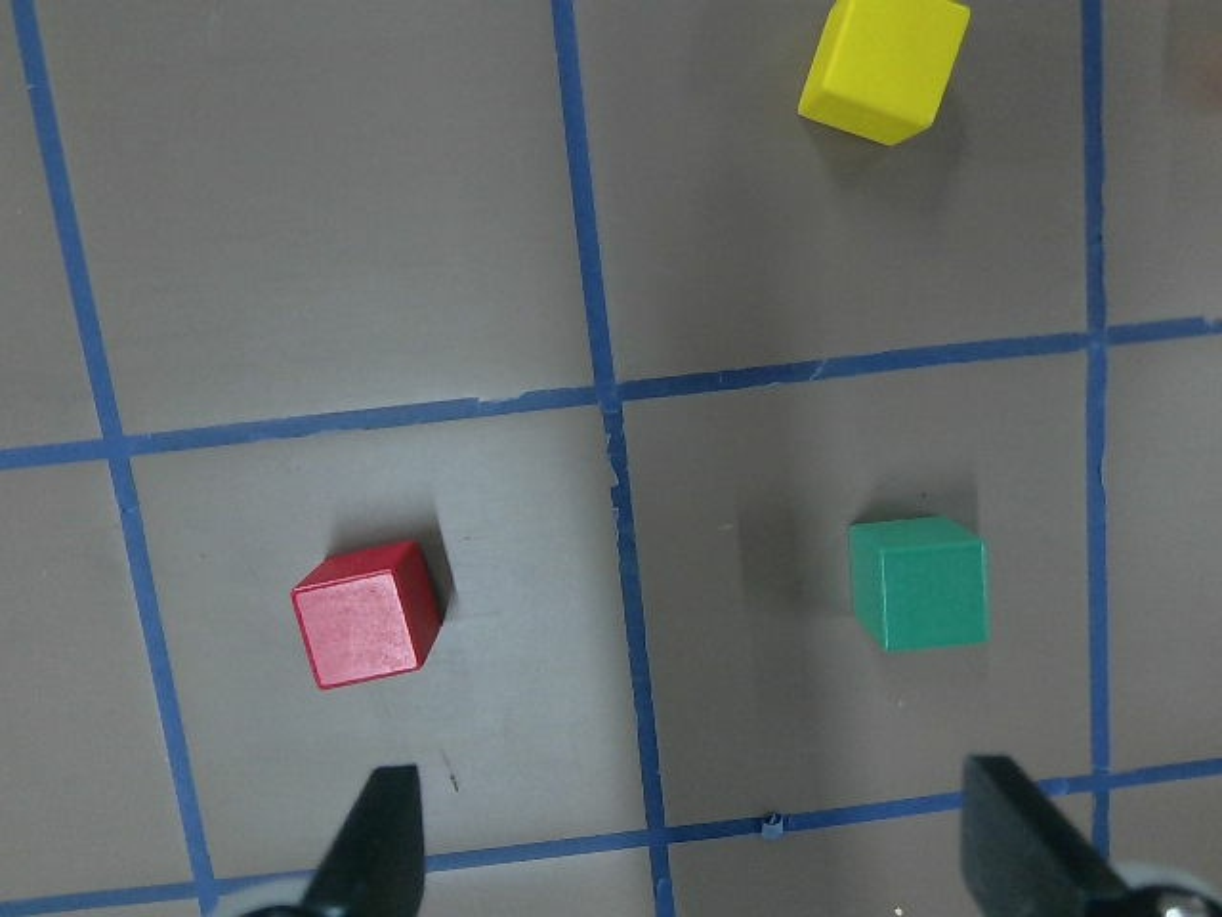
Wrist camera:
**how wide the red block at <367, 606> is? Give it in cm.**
roughly 6cm

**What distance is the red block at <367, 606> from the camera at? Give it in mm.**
Estimated at 392mm.

